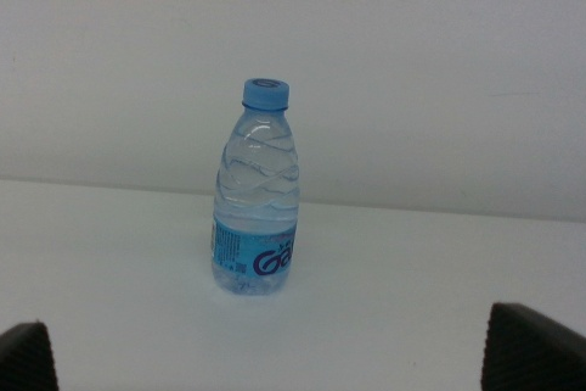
Along the direction of approach, how far does the bottle at (257,194) lie ahead of the tips?
[1] 270mm
[2] 126mm
[3] 395mm
[4] 184mm
=> 1
gripper axis vs the bottle at (257,194): inside 30mm?
[1] No
[2] Yes
=> 1
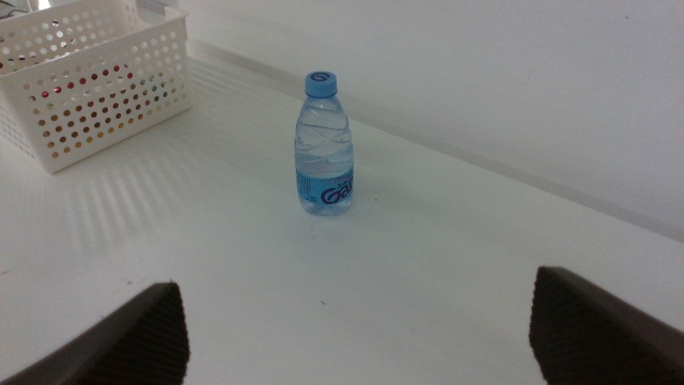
Along the direction of approach, how far does the bottle lie ahead of the tips?
[1] 395mm
[2] 243mm
=> 1
gripper axis vs the bottle: inside 40mm?
[1] Yes
[2] No
=> 2
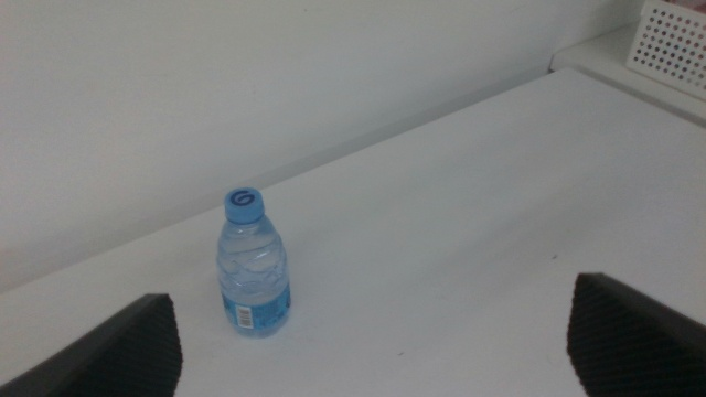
Along the direction of approach, how far does the bottle lie ahead of the tips?
[1] 291mm
[2] 512mm
=> 1
